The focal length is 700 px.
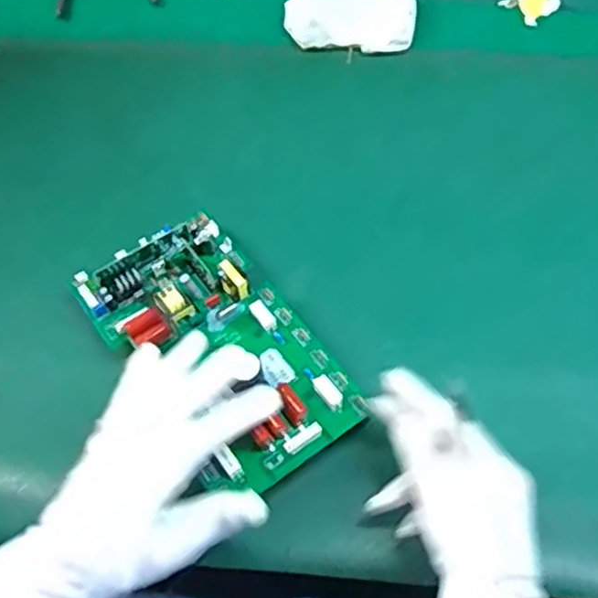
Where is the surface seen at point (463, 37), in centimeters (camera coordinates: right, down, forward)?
(17.2, -27.3, 72.5)

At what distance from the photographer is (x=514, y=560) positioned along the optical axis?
37.9 cm

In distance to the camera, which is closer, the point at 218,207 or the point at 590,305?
the point at 590,305

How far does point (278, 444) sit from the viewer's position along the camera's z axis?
473 mm

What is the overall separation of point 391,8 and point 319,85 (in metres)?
0.121

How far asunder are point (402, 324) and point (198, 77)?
335 mm

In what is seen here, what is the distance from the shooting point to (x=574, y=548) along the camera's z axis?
18.54 inches

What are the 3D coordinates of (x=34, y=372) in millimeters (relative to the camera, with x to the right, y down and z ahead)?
(-208, 58, 559)

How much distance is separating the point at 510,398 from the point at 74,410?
13.37 inches

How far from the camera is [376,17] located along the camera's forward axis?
0.713 metres

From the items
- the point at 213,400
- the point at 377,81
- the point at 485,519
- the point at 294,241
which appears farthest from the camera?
the point at 377,81

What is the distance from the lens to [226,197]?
24.27 inches

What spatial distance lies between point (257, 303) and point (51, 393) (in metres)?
0.182

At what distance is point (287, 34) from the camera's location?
0.725 m

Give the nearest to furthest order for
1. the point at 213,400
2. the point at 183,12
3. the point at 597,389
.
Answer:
the point at 213,400 → the point at 597,389 → the point at 183,12

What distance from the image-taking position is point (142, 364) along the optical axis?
448 mm

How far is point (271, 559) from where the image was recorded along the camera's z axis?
1.517 ft

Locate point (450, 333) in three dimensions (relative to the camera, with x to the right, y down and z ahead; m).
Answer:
(0.119, 0.027, 0.542)

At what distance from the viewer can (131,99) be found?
2.241ft

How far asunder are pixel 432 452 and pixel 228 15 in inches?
21.15

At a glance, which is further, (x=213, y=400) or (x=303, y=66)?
(x=303, y=66)

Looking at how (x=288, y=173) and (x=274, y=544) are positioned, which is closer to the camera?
(x=274, y=544)

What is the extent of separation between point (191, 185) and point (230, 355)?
0.225 metres
